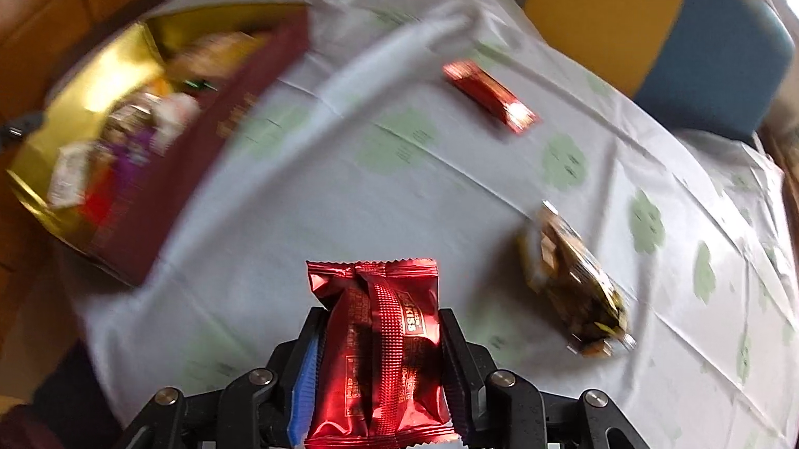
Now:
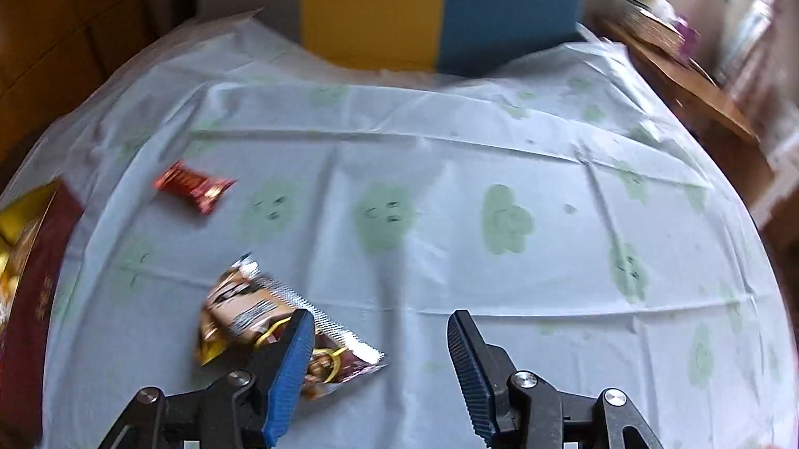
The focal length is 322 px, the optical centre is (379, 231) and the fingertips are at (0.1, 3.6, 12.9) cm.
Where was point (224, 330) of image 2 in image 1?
[564, 263]
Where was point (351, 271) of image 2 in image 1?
[624, 256]
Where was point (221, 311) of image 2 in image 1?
[572, 242]
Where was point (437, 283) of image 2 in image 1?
[668, 298]
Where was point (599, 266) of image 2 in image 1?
[733, 342]
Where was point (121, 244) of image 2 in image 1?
[382, 106]
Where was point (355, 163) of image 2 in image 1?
[628, 163]
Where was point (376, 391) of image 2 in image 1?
[619, 367]
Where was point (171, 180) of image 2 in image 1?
[473, 77]
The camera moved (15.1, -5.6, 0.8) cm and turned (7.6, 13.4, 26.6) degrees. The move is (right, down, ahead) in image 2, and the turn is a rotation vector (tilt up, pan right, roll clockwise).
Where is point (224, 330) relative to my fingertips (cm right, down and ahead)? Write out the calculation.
Same point in image 1: (564, 263)
Lens distortion: too large to triangulate
Estimated depth ≈ 15.8 cm
Right of the camera ≈ -8.6 cm
Down from the camera ≈ 5.5 cm
From the fingertips = (right, down, depth) − fingertips = (-8.6, 5.5, 15.8) − (0.1, 3.6, 12.9) = (-8.7, 1.9, 2.9) cm
Between the fingers? no
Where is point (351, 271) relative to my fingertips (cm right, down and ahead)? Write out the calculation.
Same point in image 1: (624, 256)
Lens distortion: too large to triangulate
Estimated depth ≈ 22.0 cm
Right of the camera = (x − centre x) × depth ÷ focal length = (351 − 379) × 22.0 ÷ 322 = -1.9 cm
Down from the camera = (y − centre y) × depth ÷ focal length = (271 − 231) × 22.0 ÷ 322 = 2.7 cm
From the fingertips = (right, down, depth) − fingertips = (-1.9, 2.7, 22.0) − (0.1, 3.6, 12.9) = (-2.0, -0.9, 9.1) cm
Between the fingers? no
